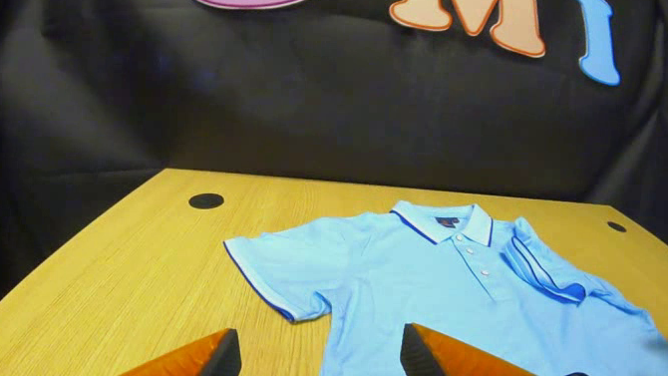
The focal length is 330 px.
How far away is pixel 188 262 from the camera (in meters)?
0.305

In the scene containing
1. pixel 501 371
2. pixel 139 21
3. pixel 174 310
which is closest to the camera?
pixel 501 371

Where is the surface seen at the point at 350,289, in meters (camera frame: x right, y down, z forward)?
(0.016, 0.110, 0.290)

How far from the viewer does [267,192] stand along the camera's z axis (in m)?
0.515

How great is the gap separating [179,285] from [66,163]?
0.536m

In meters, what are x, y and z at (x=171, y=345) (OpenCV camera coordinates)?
(-0.124, 0.137, 0.195)

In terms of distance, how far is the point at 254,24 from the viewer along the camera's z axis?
0.451 meters

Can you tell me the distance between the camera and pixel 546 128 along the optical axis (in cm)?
54.5

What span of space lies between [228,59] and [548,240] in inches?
24.33

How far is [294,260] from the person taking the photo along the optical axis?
332mm

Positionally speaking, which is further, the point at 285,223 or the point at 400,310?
the point at 285,223

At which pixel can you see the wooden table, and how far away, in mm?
(132, 282), 255 mm

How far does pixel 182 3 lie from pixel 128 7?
11.7 cm

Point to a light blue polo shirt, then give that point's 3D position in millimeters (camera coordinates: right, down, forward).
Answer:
[441, 282], at (115, 113, 312)

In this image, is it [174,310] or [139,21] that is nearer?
[174,310]

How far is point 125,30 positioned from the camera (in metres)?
0.422

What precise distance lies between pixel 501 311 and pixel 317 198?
13.34 inches

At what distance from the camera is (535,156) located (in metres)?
0.572

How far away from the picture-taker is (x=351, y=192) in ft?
1.814
